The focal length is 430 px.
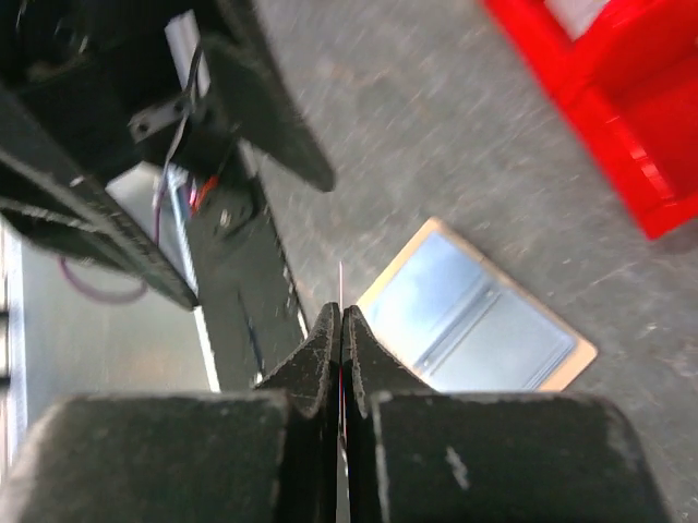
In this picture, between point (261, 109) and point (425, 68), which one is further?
point (425, 68)

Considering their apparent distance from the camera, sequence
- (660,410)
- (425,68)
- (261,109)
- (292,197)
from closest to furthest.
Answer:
(261,109)
(660,410)
(425,68)
(292,197)

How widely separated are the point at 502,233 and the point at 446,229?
0.145ft

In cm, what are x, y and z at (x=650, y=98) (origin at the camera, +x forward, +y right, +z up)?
(29.5, 21.2, 11.5)

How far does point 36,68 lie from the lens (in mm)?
149

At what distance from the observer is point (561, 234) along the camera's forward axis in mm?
309

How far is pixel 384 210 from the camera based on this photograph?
385mm

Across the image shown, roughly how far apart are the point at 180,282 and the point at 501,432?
12.9cm

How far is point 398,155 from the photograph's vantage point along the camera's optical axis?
0.389 m

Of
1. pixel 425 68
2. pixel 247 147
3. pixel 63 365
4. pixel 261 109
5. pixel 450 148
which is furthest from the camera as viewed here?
pixel 63 365

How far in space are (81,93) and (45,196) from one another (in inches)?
1.73

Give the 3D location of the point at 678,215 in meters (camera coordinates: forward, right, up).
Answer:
(0.237, 0.186, 0.027)

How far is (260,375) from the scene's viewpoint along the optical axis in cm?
41.0

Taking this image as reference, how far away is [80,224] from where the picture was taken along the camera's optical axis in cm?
14.4

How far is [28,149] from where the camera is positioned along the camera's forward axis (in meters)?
0.124

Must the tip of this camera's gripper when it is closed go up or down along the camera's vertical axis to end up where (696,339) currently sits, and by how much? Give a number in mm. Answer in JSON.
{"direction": "down", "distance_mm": 29}

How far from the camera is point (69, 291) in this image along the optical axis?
604mm

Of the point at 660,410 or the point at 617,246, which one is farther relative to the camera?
the point at 617,246

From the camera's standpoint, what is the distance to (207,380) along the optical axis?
1.449 feet

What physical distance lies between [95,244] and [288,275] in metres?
0.267

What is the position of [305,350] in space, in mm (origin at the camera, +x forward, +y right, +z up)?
(101, -10, -21)

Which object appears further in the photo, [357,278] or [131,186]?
[131,186]

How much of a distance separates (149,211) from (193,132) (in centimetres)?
16.0

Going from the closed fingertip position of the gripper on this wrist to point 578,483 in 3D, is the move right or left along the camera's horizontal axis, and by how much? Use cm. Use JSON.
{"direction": "right", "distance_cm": 1.8}

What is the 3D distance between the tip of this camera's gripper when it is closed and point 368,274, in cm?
23.1

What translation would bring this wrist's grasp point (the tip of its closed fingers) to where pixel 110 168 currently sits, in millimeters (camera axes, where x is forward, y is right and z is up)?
(35, -100, 59)

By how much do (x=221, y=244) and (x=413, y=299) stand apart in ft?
0.767
